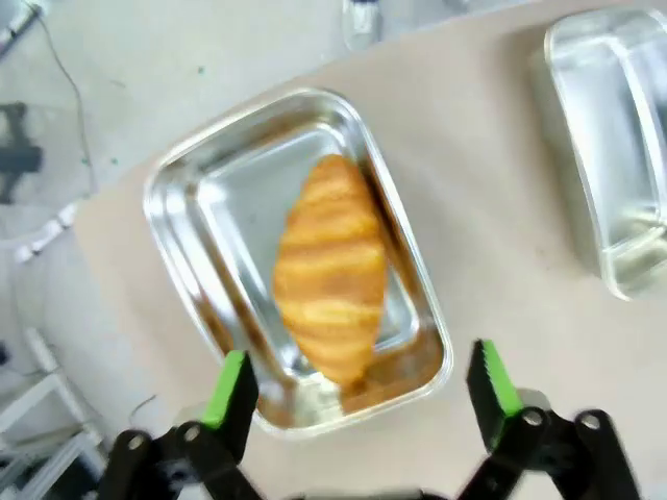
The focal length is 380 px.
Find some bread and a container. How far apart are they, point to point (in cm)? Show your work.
Bread: at (330, 273), depth: about 20.2 cm
Container: at (182, 183), depth: about 21.5 cm
Offset across the image: about 10.5 cm
Depth offset = 21.5 - 20.2 = 1.3 cm
Distance = sqrt(offset across the image^2 + depth offset^2) = sqrt(10.5^2 + 1.3^2) = 10.6 cm
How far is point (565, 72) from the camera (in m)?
0.207
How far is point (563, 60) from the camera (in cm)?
20.2
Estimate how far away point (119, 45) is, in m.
1.040
